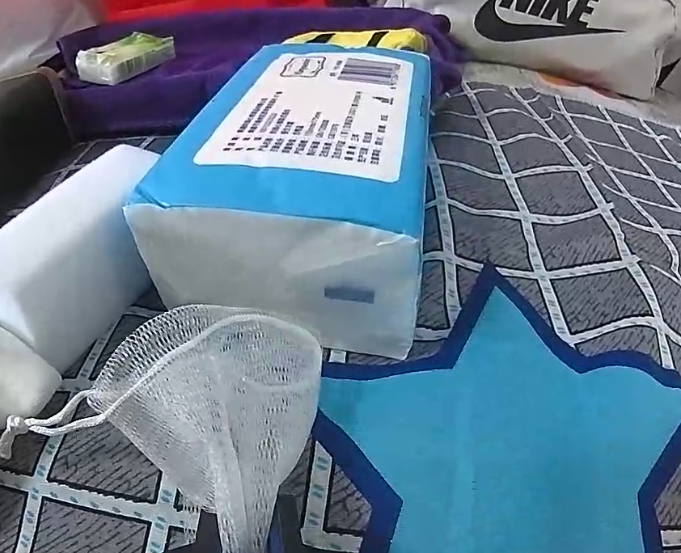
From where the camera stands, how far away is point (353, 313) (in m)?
0.154

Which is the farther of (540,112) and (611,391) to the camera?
(540,112)

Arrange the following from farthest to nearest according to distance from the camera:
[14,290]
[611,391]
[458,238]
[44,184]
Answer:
[44,184], [458,238], [611,391], [14,290]

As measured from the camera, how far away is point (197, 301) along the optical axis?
16.5 centimetres

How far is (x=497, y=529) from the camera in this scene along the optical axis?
0.118 m

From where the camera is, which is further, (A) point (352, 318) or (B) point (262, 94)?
(B) point (262, 94)

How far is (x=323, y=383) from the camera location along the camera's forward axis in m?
0.154

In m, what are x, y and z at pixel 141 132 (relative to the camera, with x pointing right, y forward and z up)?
(-0.121, 0.294, 0.097)

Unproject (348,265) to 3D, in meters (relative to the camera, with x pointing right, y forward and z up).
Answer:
(0.002, 0.141, 0.003)

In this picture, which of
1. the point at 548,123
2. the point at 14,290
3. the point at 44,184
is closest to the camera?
the point at 14,290

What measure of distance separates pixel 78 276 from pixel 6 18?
0.423 metres

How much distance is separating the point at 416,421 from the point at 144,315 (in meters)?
0.106

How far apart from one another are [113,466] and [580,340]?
0.544ft

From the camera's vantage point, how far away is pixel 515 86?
1.234ft

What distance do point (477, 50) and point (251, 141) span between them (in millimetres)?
345

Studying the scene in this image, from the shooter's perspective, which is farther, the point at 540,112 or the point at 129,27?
the point at 129,27

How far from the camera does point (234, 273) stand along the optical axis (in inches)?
5.96

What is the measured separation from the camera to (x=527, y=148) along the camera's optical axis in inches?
10.85

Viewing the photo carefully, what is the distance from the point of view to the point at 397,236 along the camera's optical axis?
132 mm

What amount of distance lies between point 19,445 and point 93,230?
76 millimetres

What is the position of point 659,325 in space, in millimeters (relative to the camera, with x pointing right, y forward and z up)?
(126, 166, -11)

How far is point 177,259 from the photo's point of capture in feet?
0.499

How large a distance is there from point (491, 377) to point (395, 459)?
0.045m
